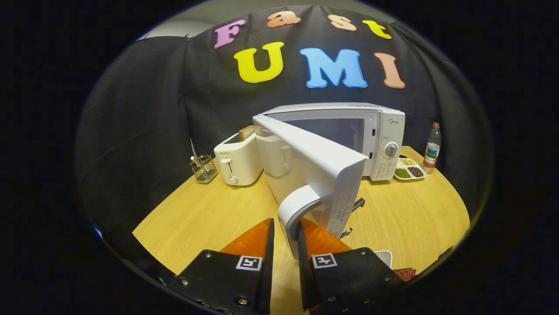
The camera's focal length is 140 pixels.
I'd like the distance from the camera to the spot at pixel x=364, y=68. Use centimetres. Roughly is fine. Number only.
52
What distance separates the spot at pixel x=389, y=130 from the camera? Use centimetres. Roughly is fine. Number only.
27
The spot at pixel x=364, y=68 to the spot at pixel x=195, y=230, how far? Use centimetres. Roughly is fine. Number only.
108
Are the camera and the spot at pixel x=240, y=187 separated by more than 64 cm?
No
